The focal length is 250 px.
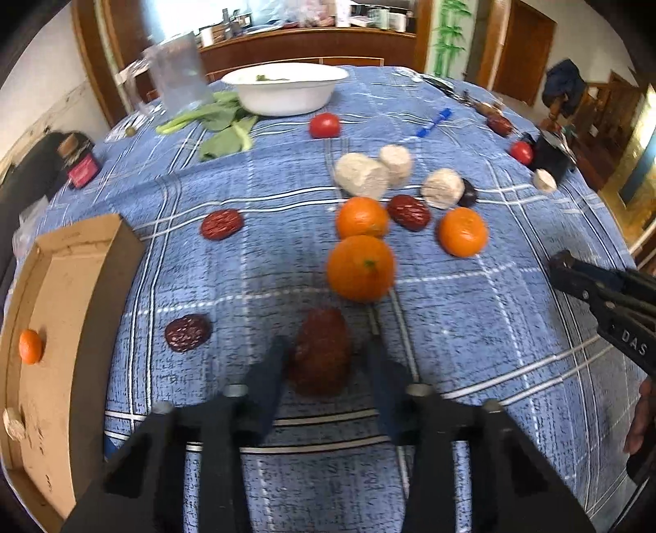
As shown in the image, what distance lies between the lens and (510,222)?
0.171 metres

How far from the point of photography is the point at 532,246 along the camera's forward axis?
158mm

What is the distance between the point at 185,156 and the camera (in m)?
0.219

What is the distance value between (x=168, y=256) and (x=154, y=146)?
0.230m

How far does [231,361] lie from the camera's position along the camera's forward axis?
0.122 meters

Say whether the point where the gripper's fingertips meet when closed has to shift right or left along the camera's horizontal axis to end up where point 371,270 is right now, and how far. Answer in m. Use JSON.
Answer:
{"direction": "right", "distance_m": 0.022}

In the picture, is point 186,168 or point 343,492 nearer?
point 343,492

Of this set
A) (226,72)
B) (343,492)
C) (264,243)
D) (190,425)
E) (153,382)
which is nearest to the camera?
(190,425)

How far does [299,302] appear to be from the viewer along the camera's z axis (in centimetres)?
13.9

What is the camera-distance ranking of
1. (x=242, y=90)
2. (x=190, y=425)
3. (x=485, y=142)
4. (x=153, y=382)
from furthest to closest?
(x=485, y=142) > (x=242, y=90) > (x=153, y=382) > (x=190, y=425)

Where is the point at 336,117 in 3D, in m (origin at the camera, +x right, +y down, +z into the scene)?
(0.009, -0.156, 0.214)

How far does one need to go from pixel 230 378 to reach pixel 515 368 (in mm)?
164

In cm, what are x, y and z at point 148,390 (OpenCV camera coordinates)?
(-10.6, 6.8, 11.1)

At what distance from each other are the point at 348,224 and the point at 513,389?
0.140 m

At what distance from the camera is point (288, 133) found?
23.3 cm

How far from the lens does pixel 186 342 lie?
4.63 inches

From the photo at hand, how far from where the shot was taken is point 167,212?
0.597ft

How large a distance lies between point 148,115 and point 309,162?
307 millimetres

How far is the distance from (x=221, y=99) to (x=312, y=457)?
0.416 m

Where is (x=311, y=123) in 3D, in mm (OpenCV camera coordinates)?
(-15, -151, 216)

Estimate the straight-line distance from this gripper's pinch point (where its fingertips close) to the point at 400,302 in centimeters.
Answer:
4.7

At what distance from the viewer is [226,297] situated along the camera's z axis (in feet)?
0.459

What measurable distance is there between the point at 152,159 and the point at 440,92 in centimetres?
44.7

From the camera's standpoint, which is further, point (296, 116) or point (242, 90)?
point (296, 116)

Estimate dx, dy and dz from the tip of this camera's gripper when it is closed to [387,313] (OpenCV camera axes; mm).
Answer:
(34, -14, 5)

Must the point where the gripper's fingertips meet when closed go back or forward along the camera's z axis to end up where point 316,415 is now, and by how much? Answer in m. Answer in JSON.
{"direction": "back", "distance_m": 0.021}

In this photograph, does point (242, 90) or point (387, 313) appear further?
point (242, 90)
